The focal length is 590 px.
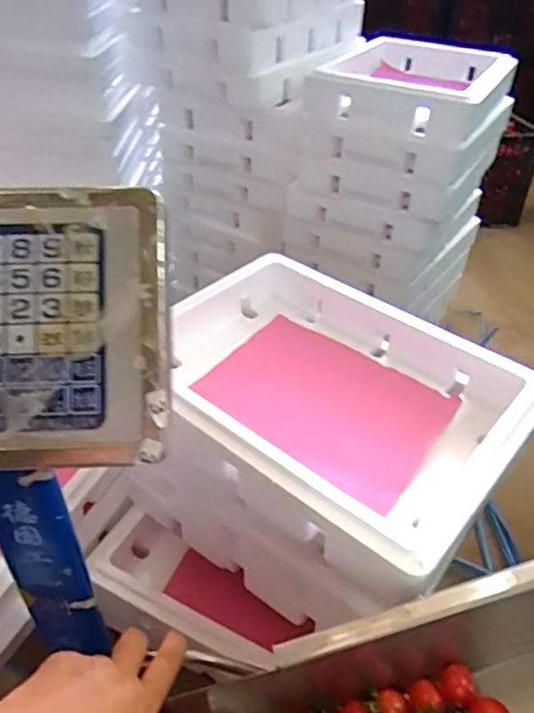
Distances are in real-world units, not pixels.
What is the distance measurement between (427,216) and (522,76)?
1.662 m

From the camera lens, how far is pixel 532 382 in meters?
0.537

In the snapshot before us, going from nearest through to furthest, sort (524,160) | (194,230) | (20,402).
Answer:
(20,402) → (194,230) → (524,160)

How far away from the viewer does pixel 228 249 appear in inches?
47.24

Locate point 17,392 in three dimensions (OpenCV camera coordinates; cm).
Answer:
(-12.9, 1.8, 30.5)

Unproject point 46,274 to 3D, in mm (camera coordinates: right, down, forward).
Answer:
(-116, -43, 312)

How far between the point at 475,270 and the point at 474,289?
10.1 centimetres

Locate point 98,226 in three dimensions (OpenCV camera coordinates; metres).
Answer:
(-0.089, -0.069, 0.315)

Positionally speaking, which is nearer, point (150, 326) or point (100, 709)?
point (150, 326)

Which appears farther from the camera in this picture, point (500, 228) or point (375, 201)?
point (500, 228)

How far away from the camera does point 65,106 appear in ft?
3.196

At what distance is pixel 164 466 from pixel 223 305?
0.185 m

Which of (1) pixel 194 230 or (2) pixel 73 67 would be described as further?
(1) pixel 194 230

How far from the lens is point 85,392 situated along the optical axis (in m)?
0.310

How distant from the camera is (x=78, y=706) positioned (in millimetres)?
351

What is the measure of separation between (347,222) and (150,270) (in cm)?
74.8

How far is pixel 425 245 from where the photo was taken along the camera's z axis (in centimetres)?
97.9

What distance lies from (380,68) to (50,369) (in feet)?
3.248

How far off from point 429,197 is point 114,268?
2.348ft

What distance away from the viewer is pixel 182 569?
26.51 inches

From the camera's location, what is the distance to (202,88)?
1.024m

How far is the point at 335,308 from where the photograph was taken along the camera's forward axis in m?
0.698

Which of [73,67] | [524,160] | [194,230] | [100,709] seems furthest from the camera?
[524,160]
